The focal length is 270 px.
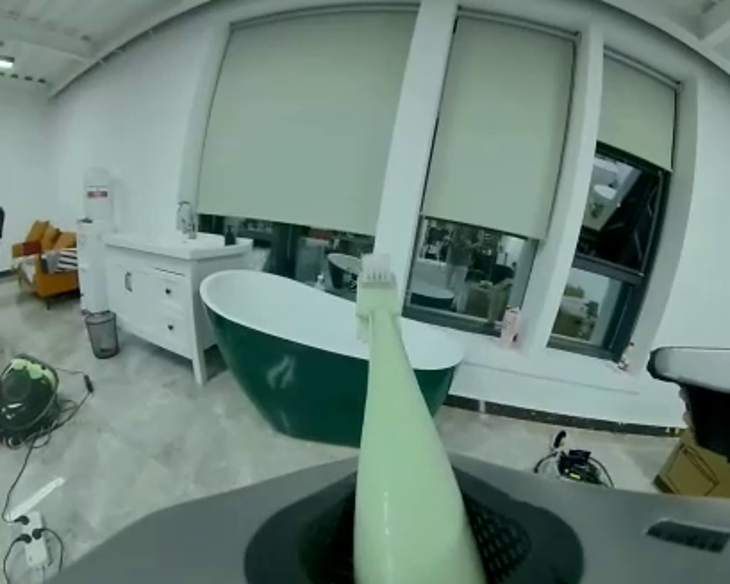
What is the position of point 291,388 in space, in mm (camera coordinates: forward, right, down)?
(1053, -303, 384)

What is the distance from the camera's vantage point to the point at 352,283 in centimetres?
197.0

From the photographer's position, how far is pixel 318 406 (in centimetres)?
107.2

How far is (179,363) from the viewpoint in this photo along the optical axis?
5.464 ft

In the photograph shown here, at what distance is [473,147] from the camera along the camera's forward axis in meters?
1.399

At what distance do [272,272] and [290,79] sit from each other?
1.366 meters

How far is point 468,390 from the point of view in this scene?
1.477 metres

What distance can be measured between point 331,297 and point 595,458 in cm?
185.2

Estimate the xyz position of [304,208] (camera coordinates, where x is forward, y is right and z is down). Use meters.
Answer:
(1.751, -0.402, -0.547)

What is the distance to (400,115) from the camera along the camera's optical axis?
1.343m

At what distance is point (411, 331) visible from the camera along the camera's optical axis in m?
1.459

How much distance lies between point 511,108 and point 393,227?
3.361 feet

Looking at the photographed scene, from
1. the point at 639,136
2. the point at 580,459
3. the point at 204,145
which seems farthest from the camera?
the point at 204,145

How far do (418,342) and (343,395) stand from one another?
568 millimetres

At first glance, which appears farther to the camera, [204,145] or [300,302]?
[204,145]

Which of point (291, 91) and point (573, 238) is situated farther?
point (291, 91)

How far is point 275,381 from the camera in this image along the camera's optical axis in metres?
1.052

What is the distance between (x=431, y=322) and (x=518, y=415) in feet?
2.756

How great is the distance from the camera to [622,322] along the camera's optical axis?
1420 millimetres

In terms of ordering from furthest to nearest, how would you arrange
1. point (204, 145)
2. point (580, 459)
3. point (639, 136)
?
point (204, 145), point (639, 136), point (580, 459)

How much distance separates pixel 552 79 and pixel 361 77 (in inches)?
46.42

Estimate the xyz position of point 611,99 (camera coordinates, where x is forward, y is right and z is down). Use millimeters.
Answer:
(1060, 1452, -1260)

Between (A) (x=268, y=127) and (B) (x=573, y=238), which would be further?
(A) (x=268, y=127)
